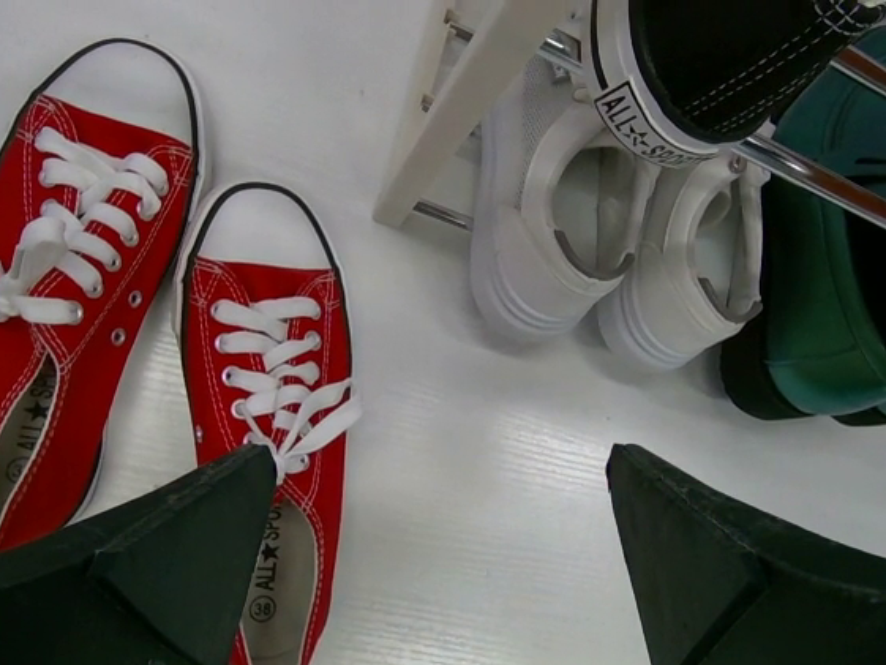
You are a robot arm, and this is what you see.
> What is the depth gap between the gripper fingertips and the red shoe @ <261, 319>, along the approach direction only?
5.0 inches
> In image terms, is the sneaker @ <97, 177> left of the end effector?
Yes
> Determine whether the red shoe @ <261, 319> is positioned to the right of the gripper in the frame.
No
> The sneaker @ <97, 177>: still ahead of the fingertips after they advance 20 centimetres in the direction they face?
No
